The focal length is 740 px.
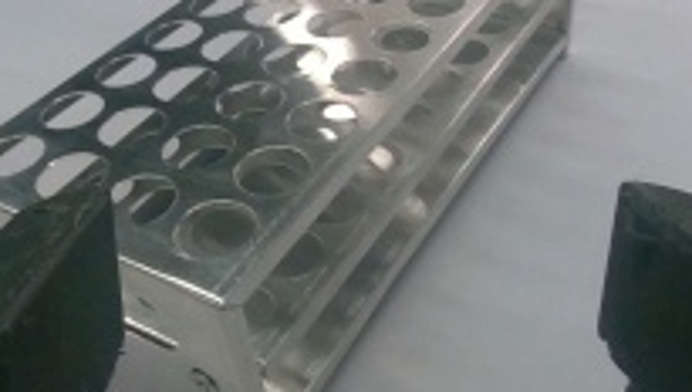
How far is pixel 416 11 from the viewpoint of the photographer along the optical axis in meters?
0.24

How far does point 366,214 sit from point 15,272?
144 millimetres

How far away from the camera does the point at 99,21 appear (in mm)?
422

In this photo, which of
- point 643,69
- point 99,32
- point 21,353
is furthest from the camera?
point 99,32

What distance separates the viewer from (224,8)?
0.836 ft

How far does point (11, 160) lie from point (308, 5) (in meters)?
0.11

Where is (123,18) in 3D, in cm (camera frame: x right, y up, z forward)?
(-12.9, 10.2, 42.4)

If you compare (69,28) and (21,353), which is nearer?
(21,353)

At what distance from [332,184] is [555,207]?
4.81 inches

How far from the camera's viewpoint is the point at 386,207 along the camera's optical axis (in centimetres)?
21.8

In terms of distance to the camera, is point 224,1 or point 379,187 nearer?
point 379,187

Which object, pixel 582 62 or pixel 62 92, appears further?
pixel 582 62

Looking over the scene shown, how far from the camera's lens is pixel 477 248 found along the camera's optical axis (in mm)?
259

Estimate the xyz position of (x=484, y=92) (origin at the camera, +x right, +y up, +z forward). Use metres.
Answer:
(0.048, 0.036, 0.262)

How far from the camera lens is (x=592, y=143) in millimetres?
300

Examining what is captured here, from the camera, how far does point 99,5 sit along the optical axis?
440 mm

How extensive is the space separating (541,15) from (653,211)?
0.23 meters

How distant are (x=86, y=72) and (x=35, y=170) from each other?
51 millimetres

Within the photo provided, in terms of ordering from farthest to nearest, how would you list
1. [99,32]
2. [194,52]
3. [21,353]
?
[99,32] > [194,52] > [21,353]

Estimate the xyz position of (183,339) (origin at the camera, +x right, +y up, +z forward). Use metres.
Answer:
(-0.038, -0.034, 0.170)

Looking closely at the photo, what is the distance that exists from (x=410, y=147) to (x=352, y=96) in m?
0.04

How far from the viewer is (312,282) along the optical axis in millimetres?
195

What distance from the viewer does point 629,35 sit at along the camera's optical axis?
1.183ft
